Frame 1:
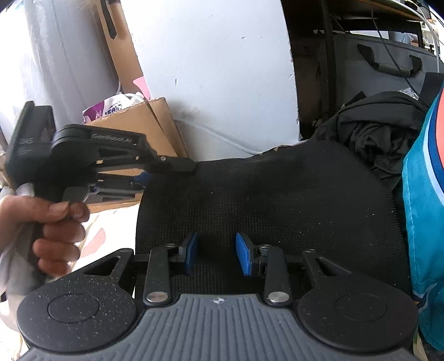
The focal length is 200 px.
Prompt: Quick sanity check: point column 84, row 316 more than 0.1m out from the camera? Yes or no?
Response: no

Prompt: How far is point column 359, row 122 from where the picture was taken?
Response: approximately 0.229m

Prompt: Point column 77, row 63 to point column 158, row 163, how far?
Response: approximately 0.574m

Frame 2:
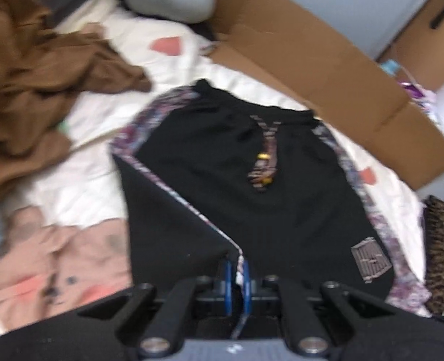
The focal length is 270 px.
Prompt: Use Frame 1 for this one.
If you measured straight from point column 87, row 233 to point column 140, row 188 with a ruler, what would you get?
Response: approximately 0.295m

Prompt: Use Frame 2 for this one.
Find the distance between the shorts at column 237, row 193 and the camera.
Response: approximately 0.410m

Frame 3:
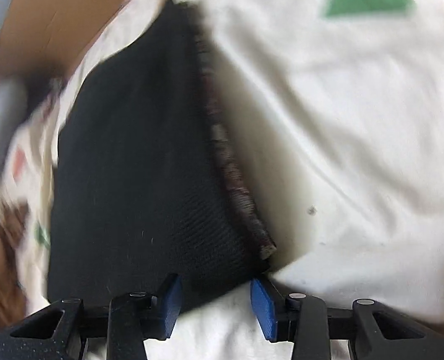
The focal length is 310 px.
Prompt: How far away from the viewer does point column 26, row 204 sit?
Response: approximately 0.578m

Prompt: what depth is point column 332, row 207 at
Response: approximately 0.139m

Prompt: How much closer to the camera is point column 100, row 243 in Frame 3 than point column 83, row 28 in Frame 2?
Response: 0.199m

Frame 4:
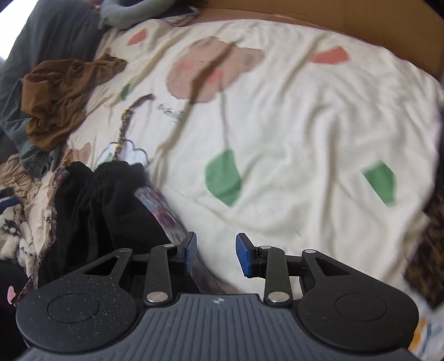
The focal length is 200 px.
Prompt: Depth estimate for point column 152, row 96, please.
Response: approximately 0.402m

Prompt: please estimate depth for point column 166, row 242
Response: approximately 0.221m

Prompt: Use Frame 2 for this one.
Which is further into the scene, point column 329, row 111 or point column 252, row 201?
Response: point column 329, row 111

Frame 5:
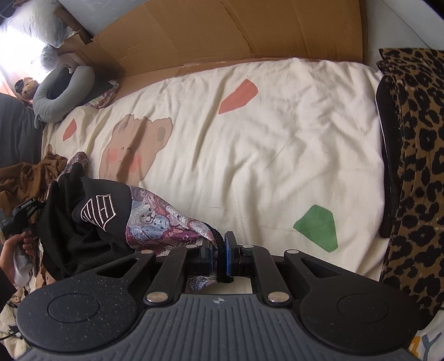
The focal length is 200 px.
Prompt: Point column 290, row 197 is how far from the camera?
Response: approximately 0.229m

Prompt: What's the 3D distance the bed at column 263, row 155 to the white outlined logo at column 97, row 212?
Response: approximately 0.212m

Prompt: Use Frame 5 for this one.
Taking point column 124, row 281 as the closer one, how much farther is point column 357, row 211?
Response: approximately 0.122m

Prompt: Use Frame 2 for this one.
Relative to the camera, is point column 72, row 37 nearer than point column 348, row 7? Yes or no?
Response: yes

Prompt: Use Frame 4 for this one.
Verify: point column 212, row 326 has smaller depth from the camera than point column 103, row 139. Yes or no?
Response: yes

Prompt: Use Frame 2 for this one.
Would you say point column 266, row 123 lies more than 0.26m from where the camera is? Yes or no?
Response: yes

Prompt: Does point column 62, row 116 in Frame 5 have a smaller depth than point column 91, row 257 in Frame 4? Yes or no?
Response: no

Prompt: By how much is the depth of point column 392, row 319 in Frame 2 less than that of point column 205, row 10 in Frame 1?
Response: 0.162m

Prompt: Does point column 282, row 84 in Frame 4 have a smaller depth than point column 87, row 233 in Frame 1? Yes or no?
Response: yes

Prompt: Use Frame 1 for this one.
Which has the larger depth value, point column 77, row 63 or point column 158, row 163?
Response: point column 77, row 63

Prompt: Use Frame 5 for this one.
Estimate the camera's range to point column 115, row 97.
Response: approximately 0.608m

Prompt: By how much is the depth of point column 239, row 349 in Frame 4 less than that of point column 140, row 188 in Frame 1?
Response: 0.182m

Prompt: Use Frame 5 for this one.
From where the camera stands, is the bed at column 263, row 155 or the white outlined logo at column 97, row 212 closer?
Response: the white outlined logo

